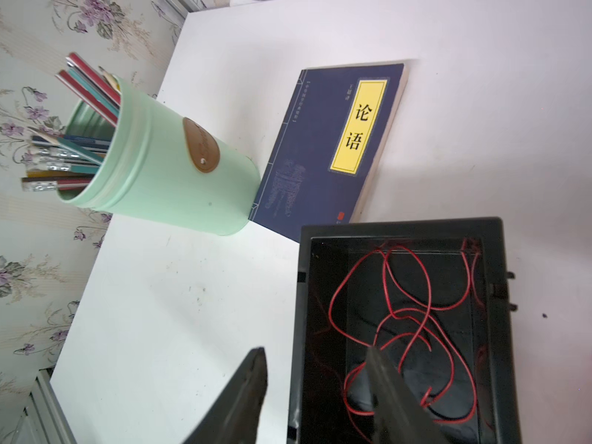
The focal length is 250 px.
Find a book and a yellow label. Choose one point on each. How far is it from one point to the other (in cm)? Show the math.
Book: pixel (329, 145), depth ≈ 26.4 cm
Yellow label: pixel (353, 141), depth ≈ 25.0 cm
Gap across the image ≈ 2.4 cm
Depth gap = 26.4 − 25.0 = 1.4 cm
Distance = √(gap across the image² + depth gap²) = √(2.4² + 1.4²) = 2.8 cm
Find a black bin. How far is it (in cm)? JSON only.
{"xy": [316, 381], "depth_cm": 17.4}
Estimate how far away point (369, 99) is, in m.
0.250
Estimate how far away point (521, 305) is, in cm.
17.7
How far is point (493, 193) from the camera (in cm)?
19.8
